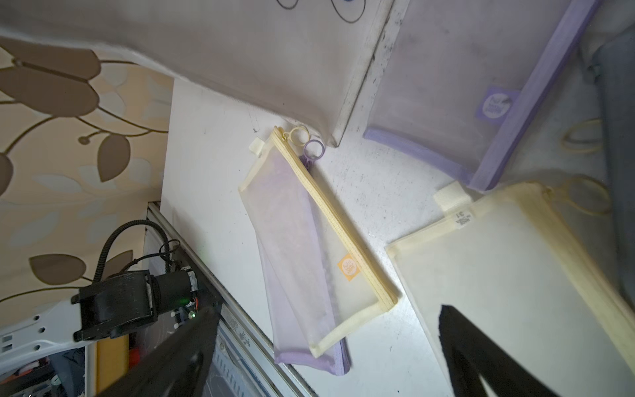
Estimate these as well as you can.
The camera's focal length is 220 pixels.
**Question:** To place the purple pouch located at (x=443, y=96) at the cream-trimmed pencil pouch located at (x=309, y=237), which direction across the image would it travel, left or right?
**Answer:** left

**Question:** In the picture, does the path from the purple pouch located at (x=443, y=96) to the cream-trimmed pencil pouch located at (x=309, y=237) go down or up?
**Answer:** down

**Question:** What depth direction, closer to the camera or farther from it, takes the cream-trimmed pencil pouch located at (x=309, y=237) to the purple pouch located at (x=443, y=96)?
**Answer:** closer

